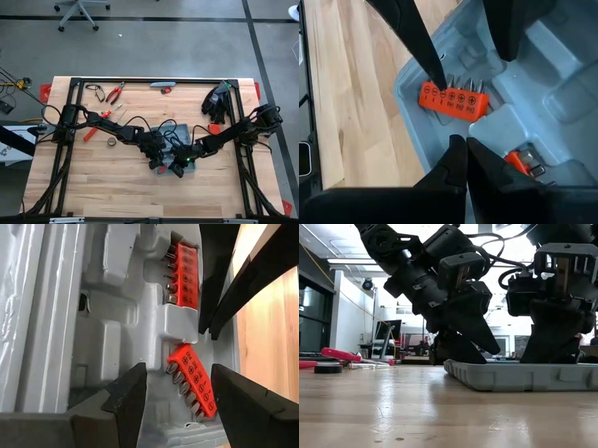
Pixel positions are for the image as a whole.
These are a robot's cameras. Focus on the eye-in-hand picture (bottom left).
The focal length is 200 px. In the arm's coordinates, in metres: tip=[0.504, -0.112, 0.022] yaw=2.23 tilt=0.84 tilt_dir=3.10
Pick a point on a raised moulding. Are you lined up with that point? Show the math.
Raised moulding: at (179, 323)
Going straight down, the gripper lands at: (160, 374)
Gap right in the image: about 0.008 m
Gap up in the image: about 0.032 m
Image right, in the arm's axes = (cos(yaw), sin(yaw)) = (cos(2.23), sin(2.23)) = (-0.612, 0.790)
Image up, in the arm's axes = (-sin(yaw), cos(yaw)) = (-0.790, -0.612)
Move = gap right * image right + gap up * image up = 0.008 * (-0.612, 0.790) + 0.032 * (-0.790, -0.612) = (-0.030, -0.013) m
Target = tip + move = (0.504, -0.112) + (-0.030, -0.013) = (0.474, -0.125) m
Distance to move = sqrt((-0.030)^2 + (-0.013)^2) = 0.033 m
Lined up (within 0.02 m)? 0.033 >= 0.02, so no
